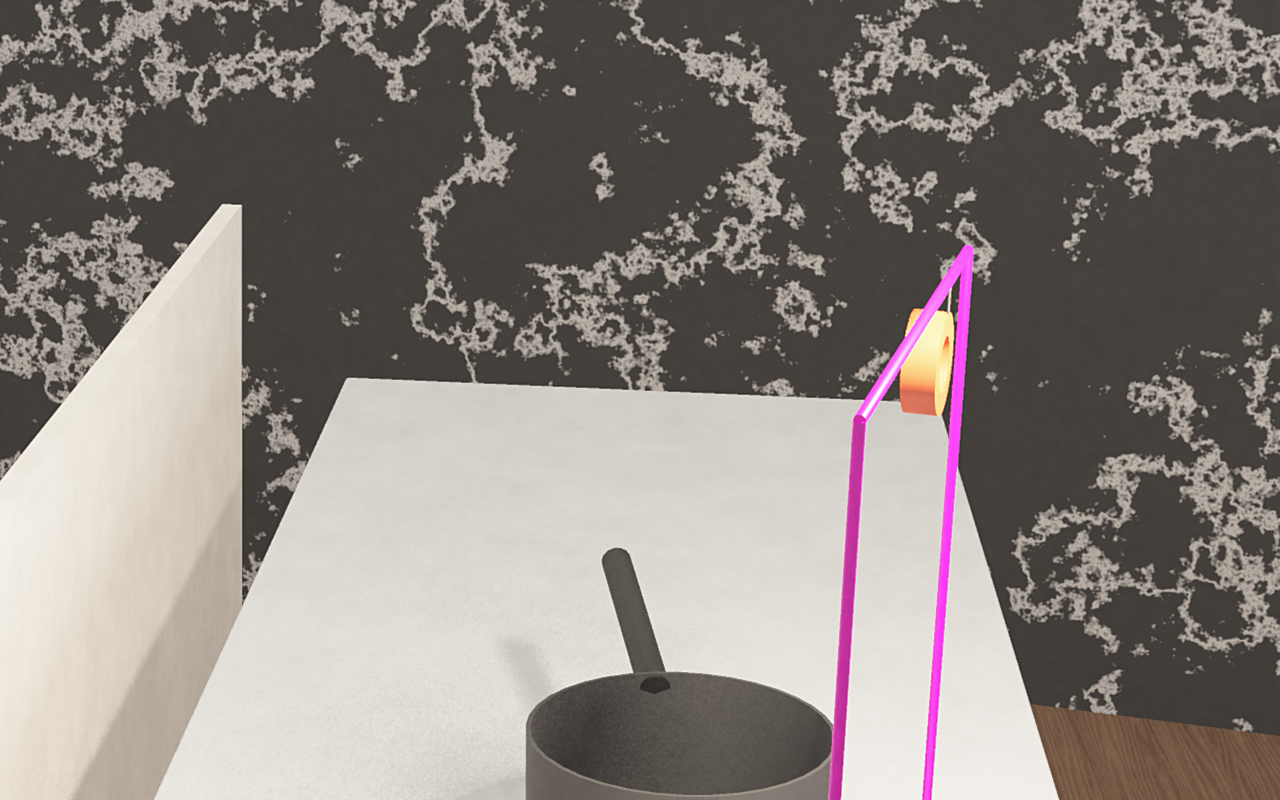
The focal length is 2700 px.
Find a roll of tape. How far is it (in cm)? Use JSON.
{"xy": [928, 366], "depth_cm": 144.1}
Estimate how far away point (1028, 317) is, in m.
4.23
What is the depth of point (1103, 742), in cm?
425.8
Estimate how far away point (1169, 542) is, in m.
4.27
